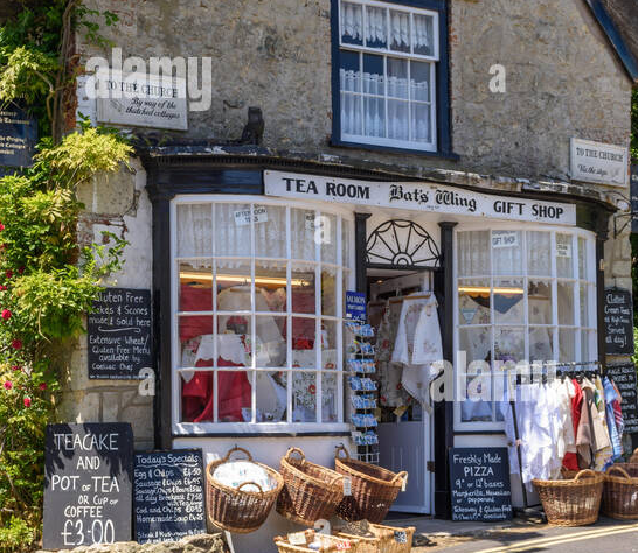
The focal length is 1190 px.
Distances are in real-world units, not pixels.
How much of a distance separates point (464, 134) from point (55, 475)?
5.51 meters

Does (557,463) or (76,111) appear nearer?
(76,111)

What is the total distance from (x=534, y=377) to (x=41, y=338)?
509cm

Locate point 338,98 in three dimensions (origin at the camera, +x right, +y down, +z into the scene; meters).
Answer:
(0.18, -1.66, 11.15)

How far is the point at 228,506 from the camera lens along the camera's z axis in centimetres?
926

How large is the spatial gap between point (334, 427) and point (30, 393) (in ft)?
8.82

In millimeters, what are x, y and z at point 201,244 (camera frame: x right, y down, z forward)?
(-958, -261, 9767)

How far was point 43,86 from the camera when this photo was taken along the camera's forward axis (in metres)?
9.22

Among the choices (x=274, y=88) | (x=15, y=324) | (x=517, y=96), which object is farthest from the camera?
(x=517, y=96)

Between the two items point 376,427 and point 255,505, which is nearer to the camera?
point 255,505

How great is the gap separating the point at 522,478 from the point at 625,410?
2.10 metres

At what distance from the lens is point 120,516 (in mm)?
8968

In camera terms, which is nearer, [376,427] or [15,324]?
[15,324]

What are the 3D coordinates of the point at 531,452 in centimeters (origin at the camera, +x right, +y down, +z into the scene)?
(192, 159, 1173)

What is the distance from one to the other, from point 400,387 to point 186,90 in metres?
3.77

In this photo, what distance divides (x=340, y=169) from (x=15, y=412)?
3.40m

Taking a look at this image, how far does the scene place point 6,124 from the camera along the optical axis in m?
9.06

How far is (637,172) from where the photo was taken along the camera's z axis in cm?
1414

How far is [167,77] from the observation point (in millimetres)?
9841

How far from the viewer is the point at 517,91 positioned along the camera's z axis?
12.8m

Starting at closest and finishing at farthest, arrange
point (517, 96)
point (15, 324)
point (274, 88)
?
point (15, 324) < point (274, 88) < point (517, 96)

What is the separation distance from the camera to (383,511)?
32.8 ft

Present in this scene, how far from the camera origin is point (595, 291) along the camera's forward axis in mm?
12757
